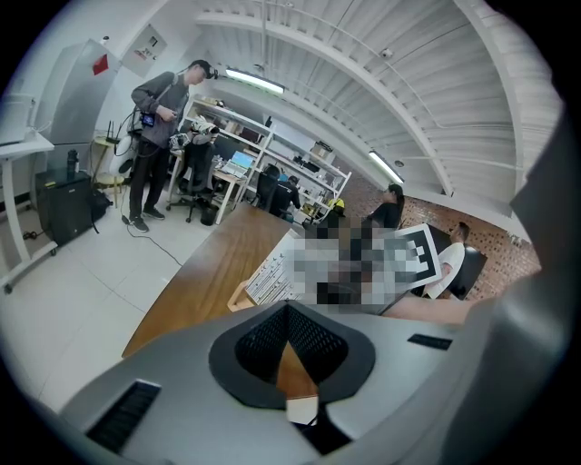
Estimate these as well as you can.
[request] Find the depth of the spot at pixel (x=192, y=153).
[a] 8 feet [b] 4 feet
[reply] [b]
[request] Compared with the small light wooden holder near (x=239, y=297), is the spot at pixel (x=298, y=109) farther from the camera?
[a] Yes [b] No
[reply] [a]
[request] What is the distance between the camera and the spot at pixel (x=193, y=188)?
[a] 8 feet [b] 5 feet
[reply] [b]
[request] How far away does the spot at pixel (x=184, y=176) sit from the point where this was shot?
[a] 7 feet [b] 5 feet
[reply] [b]
